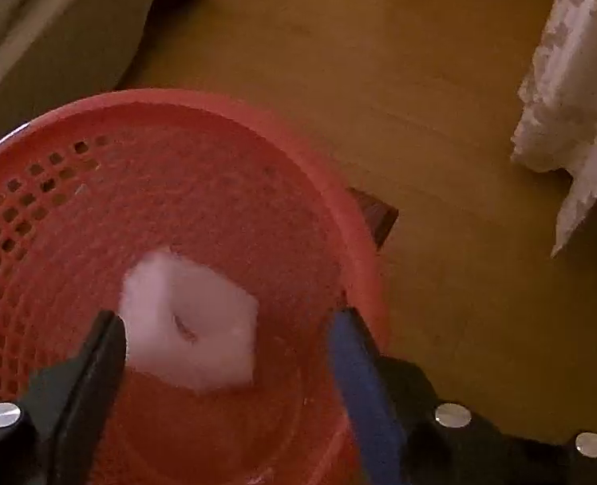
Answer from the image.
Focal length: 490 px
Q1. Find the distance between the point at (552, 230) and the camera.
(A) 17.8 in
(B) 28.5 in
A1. B

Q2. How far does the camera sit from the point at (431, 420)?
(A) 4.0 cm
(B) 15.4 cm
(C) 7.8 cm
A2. C

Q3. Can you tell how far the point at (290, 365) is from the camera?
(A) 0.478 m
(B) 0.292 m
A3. B

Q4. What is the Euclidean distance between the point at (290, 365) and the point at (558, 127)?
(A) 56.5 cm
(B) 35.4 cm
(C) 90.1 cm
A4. A

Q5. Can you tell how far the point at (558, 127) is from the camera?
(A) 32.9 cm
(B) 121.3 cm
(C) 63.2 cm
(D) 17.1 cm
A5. C

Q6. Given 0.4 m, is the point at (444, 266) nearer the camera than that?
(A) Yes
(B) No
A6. B

